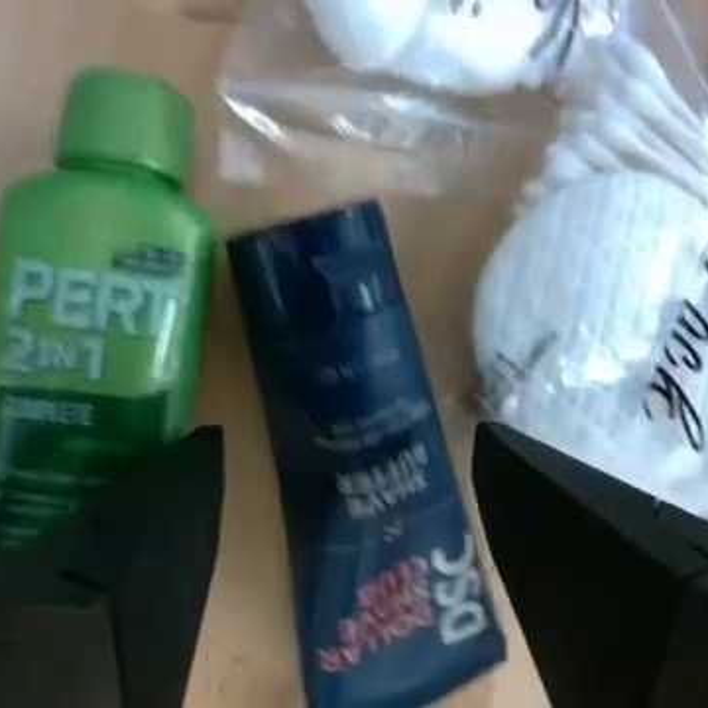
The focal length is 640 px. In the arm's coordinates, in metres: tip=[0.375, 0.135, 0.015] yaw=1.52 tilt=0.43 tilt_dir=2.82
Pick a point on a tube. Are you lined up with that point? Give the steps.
Tube: at (362, 443)
Where the gripper would land: (364, 460)
Error right in the picture ≈ -0.001 m
Error up in the picture ≈ 0.003 m
Picture right, in the arm's axes = (cos(yaw), sin(yaw)) = (cos(1.52), sin(1.52)) = (0.051, 0.999)
Picture up, in the arm's axes = (-sin(yaw), cos(yaw)) = (-0.999, 0.051)
Move = error right × picture right + error up × picture up = -0.001 × (0.051, 0.999) + 0.003 × (-0.999, 0.051) = (-0.003, -0.001) m
Goal = tip + move = (0.375, 0.135) + (-0.003, -0.001) = (0.372, 0.134) m
Length of the move = √((-0.003)² + (-0.001)²) = 0.003 m
Lined up (within 0.02 m)? 0.003 < 0.02, so yes
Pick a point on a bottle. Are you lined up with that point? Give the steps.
Bottle: at (79, 313)
Where the gripper would land: (364, 460)
Error right in the picture ≈ -0.046 m
Error up in the picture ≈ 0.023 m
Picture right, in the arm's axes = (cos(yaw), sin(yaw)) = (cos(1.52), sin(1.52)) = (0.051, 0.999)
Picture up, in the arm's axes = (-sin(yaw), cos(yaw)) = (-0.999, 0.051)
Move = error right × picture right + error up × picture up = -0.046 × (0.051, 0.999) + 0.023 × (-0.999, 0.051) = (-0.025, -0.045) m
Goal = tip + move = (0.375, 0.135) + (-0.025, -0.045) = (0.350, 0.090) m
Length of the move = √((-0.025)² + (-0.045)²) = 0.051 m
Lined up (within 0.02 m)? 0.051 ≥ 0.02, so no
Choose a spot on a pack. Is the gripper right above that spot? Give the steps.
Pack: at (642, 337)
Where the gripper would land: (364, 460)
Error right in the picture ≈ 0.053 m
Error up in the picture ≈ 0.022 m
Picture right, in the arm's axes = (cos(yaw), sin(yaw)) = (cos(1.52), sin(1.52)) = (0.051, 0.999)
Picture up, in the arm's axes = (-sin(yaw), cos(yaw)) = (-0.999, 0.051)
Move = error right × picture right + error up × picture up = 0.053 × (0.051, 0.999) + 0.022 × (-0.999, 0.051) = (-0.019, 0.054) m
Goal = tip + move = (0.375, 0.135) + (-0.019, 0.054) = (0.356, 0.189) m
Length of the move = √((-0.019)² + 0.054²) = 0.057 m
Lined up (within 0.02 m)? 0.057 ≥ 0.02, so no
